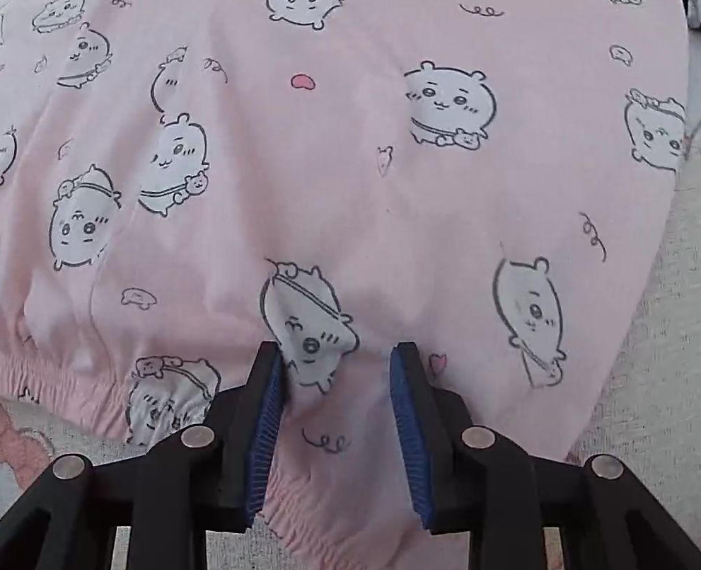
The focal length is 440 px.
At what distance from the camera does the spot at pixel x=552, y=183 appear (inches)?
around 5.9 inches

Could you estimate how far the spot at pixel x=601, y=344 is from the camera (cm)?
around 13.7 centimeters

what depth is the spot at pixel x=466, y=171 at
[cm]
around 15.3 centimeters

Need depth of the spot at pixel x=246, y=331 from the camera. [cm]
around 13.9 centimeters

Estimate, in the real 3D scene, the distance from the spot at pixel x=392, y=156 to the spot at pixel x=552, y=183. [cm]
around 6.2 centimeters

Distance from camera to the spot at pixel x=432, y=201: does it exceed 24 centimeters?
no

